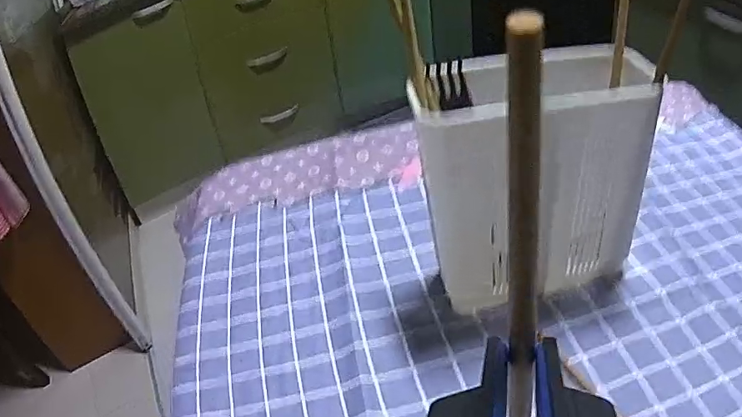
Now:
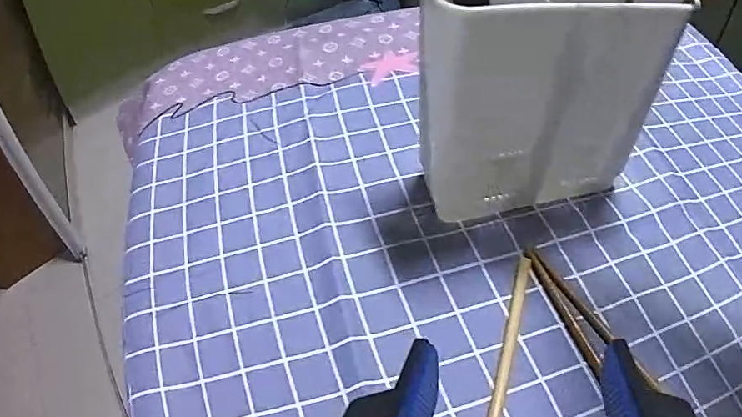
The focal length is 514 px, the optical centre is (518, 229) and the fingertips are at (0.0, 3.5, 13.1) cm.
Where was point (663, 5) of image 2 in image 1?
[627, 99]
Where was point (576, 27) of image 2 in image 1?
[554, 126]
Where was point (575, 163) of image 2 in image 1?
[577, 250]
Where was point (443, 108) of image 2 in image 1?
[443, 209]
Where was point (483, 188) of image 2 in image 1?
[490, 280]
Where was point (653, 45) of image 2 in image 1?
[631, 134]
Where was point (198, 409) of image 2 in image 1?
out of view
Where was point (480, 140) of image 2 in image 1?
[480, 236]
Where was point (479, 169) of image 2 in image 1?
[484, 262]
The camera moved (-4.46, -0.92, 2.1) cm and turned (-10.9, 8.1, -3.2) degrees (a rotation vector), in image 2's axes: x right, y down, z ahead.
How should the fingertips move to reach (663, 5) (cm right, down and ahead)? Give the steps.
Same point in image 1: (627, 99)
Lens distortion: too large to triangulate
Depth by eye: about 23.6 cm
Right of the camera: about 7.3 cm
Down from the camera: about -11.4 cm
From the fingertips = (right, down, depth) - fingertips = (7.3, -11.4, 23.6) - (0.0, 3.5, 13.1) = (7.3, -14.9, 10.5) cm
Would closing now pinch that exact spot? no
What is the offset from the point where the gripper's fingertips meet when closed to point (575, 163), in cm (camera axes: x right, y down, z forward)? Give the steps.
Same point in image 1: (577, 250)
Lens distortion: small
With the camera's turn undone = (577, 250) rotated by (10.9, -8.1, 3.2) degrees = (506, 153)
Parallax in x = 506 - 575 = -69 px
Pixels from centre = 506 - 518 = -12 px
Depth = (focal length * move right - pixels from centre * move ahead) / parallax = (514 * (-4.46) - (-12) * 2.1) / (-69) = (-2292.44 - (-25.2)) / (-69) = -2267.24 / (-69) = 32.9 cm
Right of the camera = (x - centre x) * depth / focal length = (575 - 518) * 32.9 / 514 = 3.6 cm
Down from the camera = (y - centre y) * depth / focal length = (163 - 229) * 32.9 / 514 = -4.2 cm
From the fingertips = (right, down, depth) - fingertips = (3.6, -4.2, 32.9) - (0.0, 3.5, 13.1) = (3.6, -7.7, 19.8) cm
Would closing now pinch that exact spot? no
